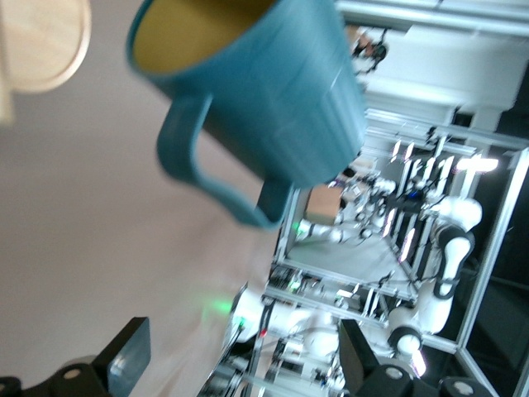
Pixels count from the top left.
In the wrist view, the vertical jog that puts the tool tip in line with the cup is 10 centimeters up.
